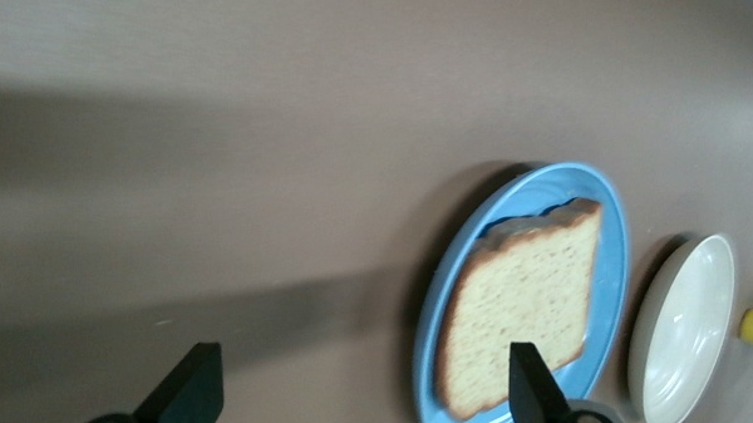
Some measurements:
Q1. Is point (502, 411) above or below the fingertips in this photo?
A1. below

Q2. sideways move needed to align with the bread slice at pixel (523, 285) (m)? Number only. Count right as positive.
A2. +0.084

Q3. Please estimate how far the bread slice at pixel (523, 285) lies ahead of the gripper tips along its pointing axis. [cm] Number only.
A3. 12.0

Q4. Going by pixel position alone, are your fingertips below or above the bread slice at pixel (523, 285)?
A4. below

